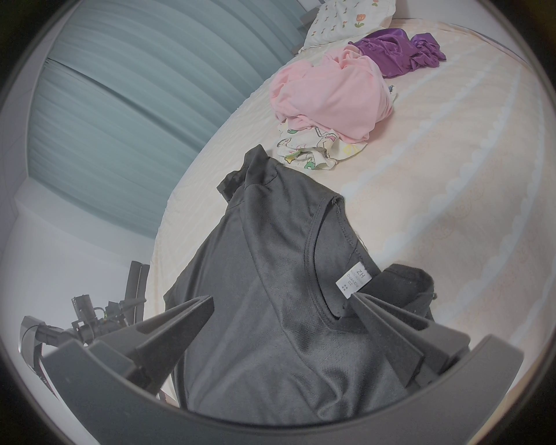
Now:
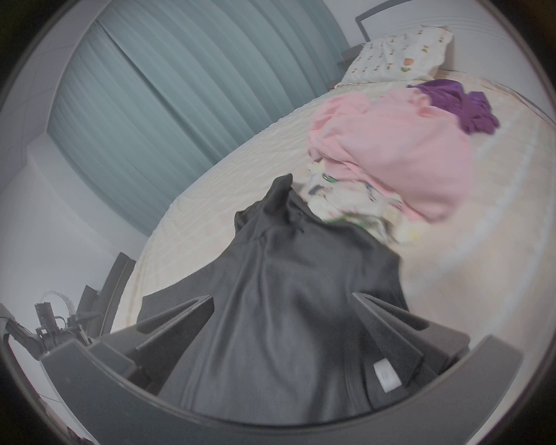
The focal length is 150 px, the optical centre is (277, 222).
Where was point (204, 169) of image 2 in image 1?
[190, 158]
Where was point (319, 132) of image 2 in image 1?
[277, 98]
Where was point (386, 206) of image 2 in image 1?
[323, 139]
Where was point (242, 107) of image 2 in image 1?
[213, 90]
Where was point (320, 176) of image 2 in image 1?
[286, 131]
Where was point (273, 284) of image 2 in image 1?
[262, 211]
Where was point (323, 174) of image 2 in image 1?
[288, 129]
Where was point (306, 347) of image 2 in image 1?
[290, 243]
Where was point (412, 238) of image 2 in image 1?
[353, 155]
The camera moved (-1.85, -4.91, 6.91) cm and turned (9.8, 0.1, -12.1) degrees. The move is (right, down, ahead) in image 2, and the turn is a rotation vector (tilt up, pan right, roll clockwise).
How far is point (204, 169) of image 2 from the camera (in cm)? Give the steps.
Same point in image 1: (190, 158)
Lens distortion: too large to triangulate
Estimated depth ~ 138.2 cm
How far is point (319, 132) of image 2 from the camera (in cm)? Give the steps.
Same point in image 1: (277, 98)
Lens distortion: too large to triangulate
Estimated depth ~ 19.2 cm
